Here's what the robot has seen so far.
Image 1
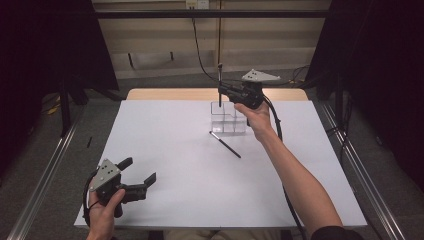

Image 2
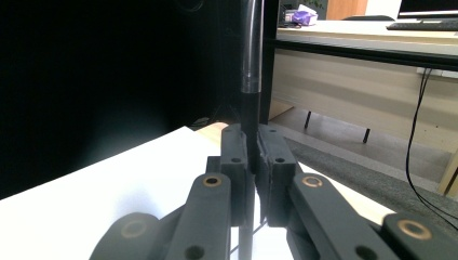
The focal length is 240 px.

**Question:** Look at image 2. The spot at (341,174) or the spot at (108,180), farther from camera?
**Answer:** the spot at (341,174)

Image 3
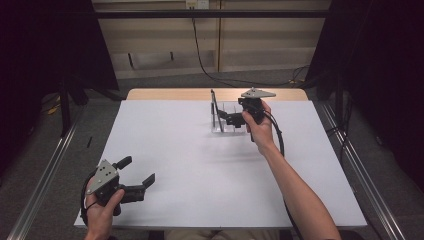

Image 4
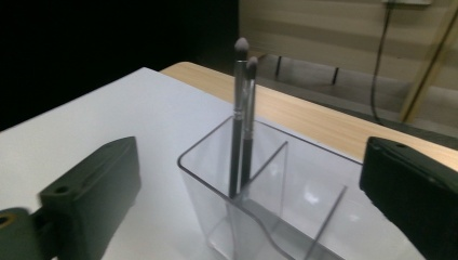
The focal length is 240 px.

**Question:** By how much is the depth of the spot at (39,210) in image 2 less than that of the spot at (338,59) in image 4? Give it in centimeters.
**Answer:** 91.2 centimetres

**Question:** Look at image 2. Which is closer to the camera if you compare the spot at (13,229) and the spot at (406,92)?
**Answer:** the spot at (13,229)

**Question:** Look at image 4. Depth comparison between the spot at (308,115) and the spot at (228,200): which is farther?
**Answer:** the spot at (308,115)

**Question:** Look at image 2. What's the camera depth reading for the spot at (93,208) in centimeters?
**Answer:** ~34.9 centimetres

